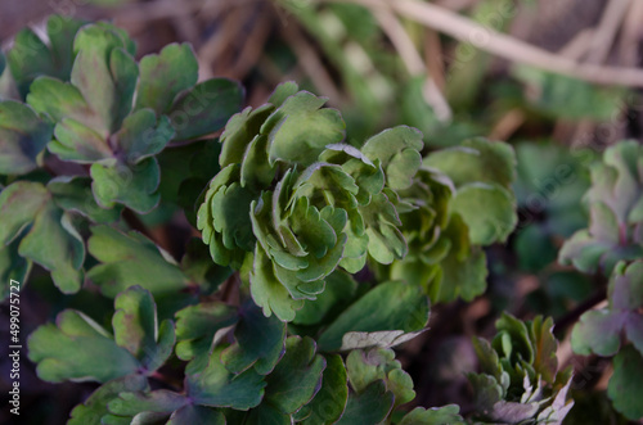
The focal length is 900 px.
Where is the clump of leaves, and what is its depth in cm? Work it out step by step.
Location: (350, 204)
Edge pixels: (206, 194), (515, 217)
Size in pixels = √((515 − 206)² + (217 − 194)²) = 310 px
Physical size ≈ 7.8 cm
Distance = focal length × physical size / size in pixels = 900 × 7.8 / 310 = 22.6 cm
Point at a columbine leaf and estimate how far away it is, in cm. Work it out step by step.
Location: (99, 347)
Edge pixels: (30, 357), (172, 328)
Size in pixels = √((172 − 30)² + (357 − 328)²) = 145 px
Physical size ≈ 3.9 cm
Distance = focal length × physical size / size in pixels = 900 × 3.9 / 145 = 24.2 cm
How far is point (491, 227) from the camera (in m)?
0.269
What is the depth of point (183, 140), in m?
0.248
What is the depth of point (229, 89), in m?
0.251
